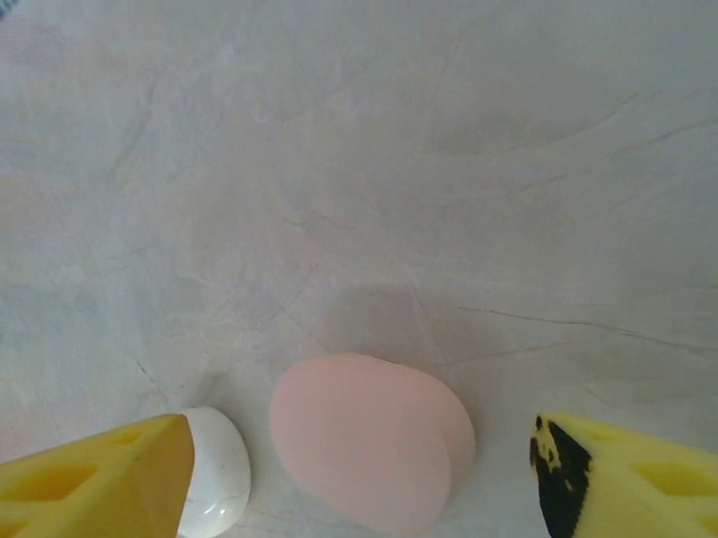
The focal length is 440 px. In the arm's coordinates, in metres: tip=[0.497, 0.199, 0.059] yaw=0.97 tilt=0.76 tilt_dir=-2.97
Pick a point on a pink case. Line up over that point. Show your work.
Pink case: pixel (370, 450)
Going straight down, the gripper lands at: (404, 416)
Error right in the picture ≈ -0.010 m
Error up in the picture ≈ -0.010 m
Picture right, in the arm's axes = (cos(yaw), sin(yaw)) = (cos(0.97), sin(0.97)) = (0.565, 0.825)
Picture up, in the arm's axes = (-sin(yaw), cos(yaw)) = (-0.825, 0.565)
Move = error right × picture right + error up × picture up = -0.010 × (0.565, 0.825) + (-0.010) × (-0.825, 0.565) = (0.003, -0.014) m
Target = tip + move = (0.497, 0.199) + (0.003, -0.014) = (0.500, 0.185) m
Distance to move = √(0.003² + (-0.014)²) = 0.014 m
Already lined up (within 0.02 m)? 0.014 < 0.02, so yes
